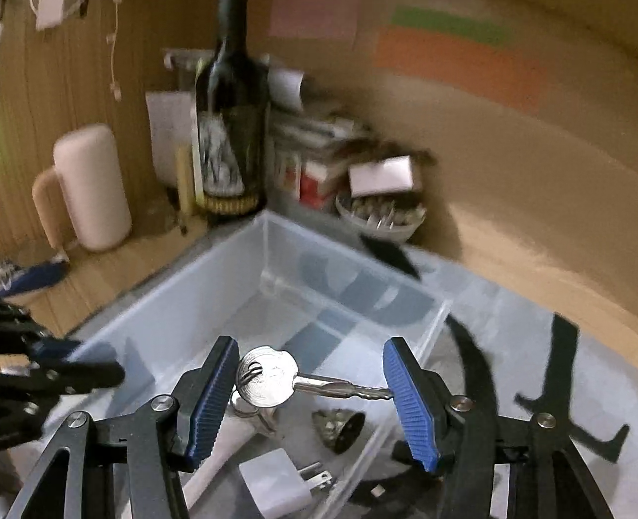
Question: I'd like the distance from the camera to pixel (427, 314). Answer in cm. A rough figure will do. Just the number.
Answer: 20

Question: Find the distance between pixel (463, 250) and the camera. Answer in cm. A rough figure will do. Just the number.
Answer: 38

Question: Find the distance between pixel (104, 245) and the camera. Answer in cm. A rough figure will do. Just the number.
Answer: 32

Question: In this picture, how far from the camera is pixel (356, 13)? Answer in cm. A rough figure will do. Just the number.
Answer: 30

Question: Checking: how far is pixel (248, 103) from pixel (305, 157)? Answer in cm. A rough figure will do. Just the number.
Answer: 9

